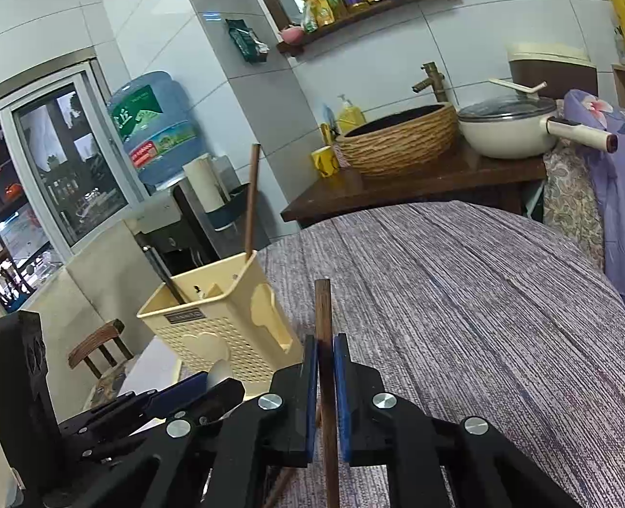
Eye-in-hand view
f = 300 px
[request] Which one is farther, camera-wise: point (339, 105) or point (478, 373)?
[reply] point (339, 105)
[request] Does point (295, 27) or point (530, 146) sit farther from the camera?
[reply] point (295, 27)
[request] is point (268, 366) nearer to camera compared to point (438, 289)
(Y/N)
[reply] Y
[request] What's the depth to point (265, 129), in mm? Just the number.
[reply] 933
